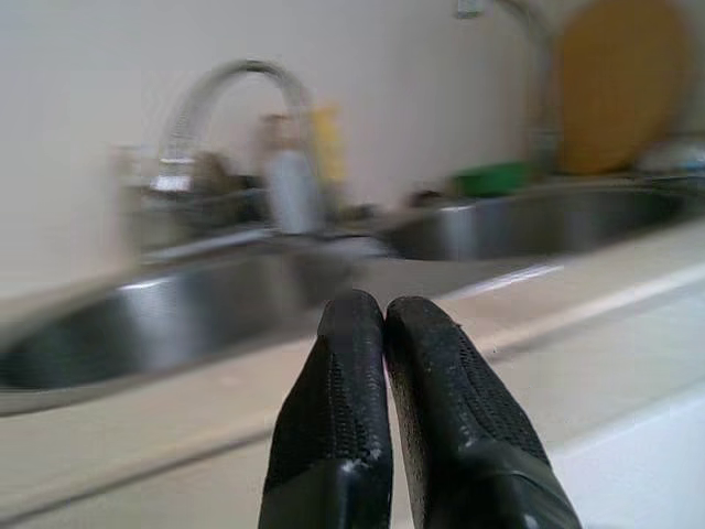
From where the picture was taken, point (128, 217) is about 73 cm away.
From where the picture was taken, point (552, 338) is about 28 cm away.
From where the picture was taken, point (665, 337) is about 31 cm away.
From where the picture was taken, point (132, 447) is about 24 cm away.
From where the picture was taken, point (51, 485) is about 22 cm away.
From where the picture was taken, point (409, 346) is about 8 cm away.
